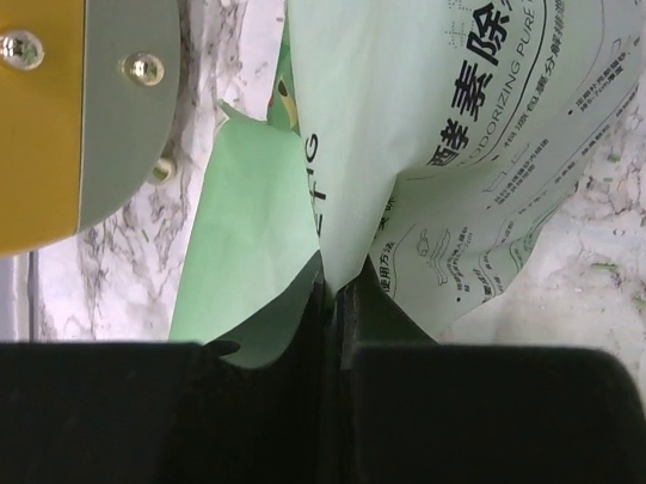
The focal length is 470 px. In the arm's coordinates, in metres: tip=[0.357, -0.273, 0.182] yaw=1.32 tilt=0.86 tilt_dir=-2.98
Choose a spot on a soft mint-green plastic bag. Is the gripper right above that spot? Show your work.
Soft mint-green plastic bag: pixel (461, 59)
Spot straight below the gripper: (457, 207)
Gap right in the picture ≈ 0.045 m
Gap up in the picture ≈ 0.054 m
Picture right, in the arm's axes = (cos(yaw), sin(yaw)) = (cos(1.32), sin(1.32)) = (0.248, 0.969)
Picture up, in the arm's axes = (-sin(yaw), cos(yaw)) = (-0.969, 0.248)
Move = gap right × picture right + gap up × picture up = 0.045 × (0.248, 0.969) + 0.054 × (-0.969, 0.248) = (-0.041, 0.057) m
Target = tip + move = (0.357, -0.273) + (-0.041, 0.057) = (0.316, -0.216) m
Distance to move = √((-0.041)² + 0.057²) = 0.070 m
Lined up (within 0.02 m)? 0.070 ≥ 0.02, so no
